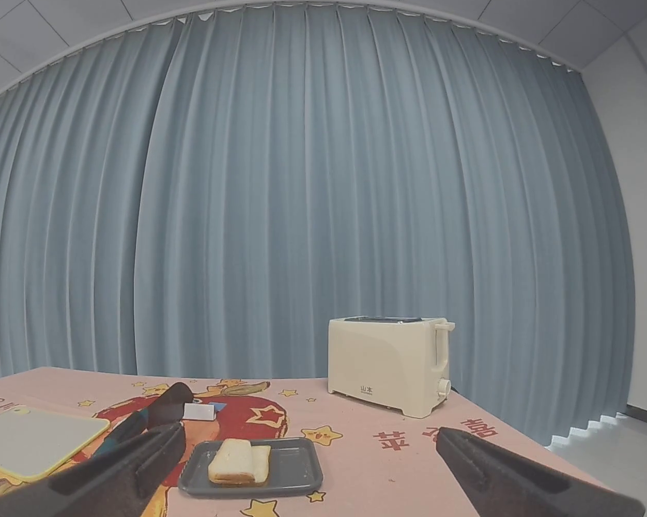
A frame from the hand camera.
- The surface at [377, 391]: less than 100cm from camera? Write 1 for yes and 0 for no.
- 1
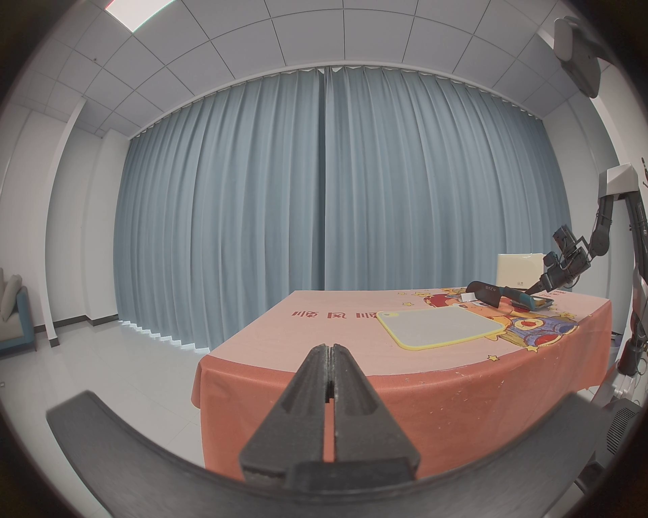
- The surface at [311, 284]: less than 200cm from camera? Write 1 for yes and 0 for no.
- 1
